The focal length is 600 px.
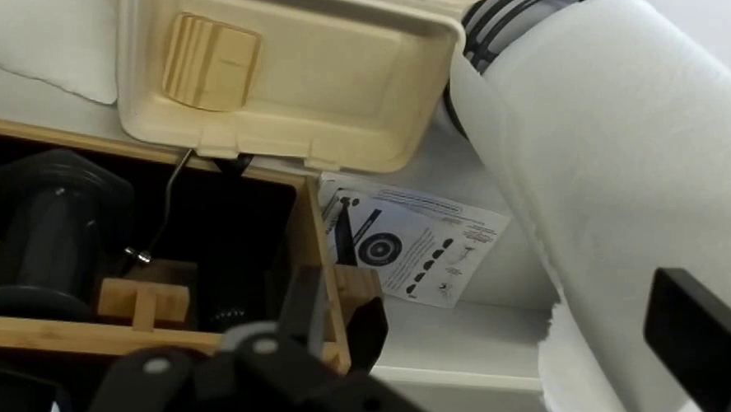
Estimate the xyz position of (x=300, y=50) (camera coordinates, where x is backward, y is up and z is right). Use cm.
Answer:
(-45.3, 11.5, -4.8)

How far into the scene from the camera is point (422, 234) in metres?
0.60

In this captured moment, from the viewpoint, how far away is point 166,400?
0.10 metres

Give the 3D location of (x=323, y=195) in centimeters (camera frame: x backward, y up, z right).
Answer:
(-53.5, 0.9, -3.7)

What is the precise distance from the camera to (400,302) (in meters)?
0.65

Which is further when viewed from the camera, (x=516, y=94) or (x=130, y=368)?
(x=516, y=94)

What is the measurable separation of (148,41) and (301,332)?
0.36 meters

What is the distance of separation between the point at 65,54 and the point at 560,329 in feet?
1.20

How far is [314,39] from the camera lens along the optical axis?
1.474 ft

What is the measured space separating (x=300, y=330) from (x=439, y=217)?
18.57 inches

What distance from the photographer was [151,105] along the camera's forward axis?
45.0 cm

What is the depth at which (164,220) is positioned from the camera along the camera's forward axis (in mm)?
492

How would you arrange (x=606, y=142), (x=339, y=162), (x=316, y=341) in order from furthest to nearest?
(x=339, y=162), (x=606, y=142), (x=316, y=341)

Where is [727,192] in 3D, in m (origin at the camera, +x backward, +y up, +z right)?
(-0.268, 0.006, 0.161)

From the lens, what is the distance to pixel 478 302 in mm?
689

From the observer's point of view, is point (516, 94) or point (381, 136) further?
point (381, 136)

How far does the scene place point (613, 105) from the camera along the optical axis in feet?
1.09

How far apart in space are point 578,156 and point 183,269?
0.35 m

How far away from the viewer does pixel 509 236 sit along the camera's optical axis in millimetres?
626

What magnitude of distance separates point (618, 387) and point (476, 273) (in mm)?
372

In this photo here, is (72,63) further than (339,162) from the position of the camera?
No

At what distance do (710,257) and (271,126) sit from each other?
326 mm

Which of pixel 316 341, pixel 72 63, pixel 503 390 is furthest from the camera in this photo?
pixel 503 390
